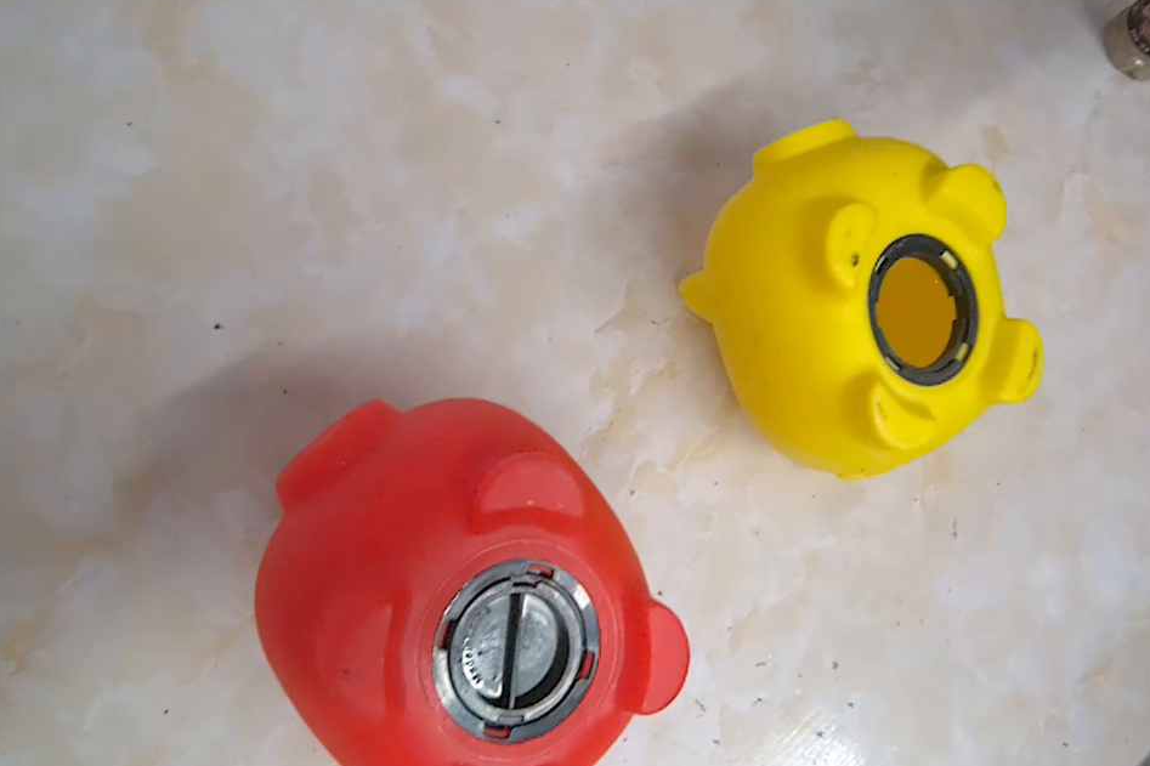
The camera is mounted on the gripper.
Judging by the image, how wide do you think the grey plug is (cm)? A rough figure will do. Digits only.
4
